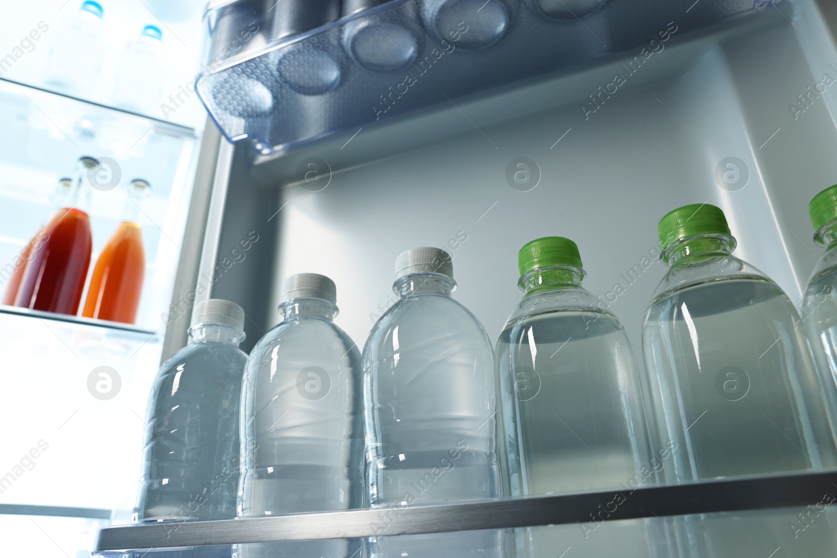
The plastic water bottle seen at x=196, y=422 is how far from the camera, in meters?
0.385
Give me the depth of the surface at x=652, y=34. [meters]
0.417
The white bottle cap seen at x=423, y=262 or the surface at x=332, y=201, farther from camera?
surface at x=332, y=201
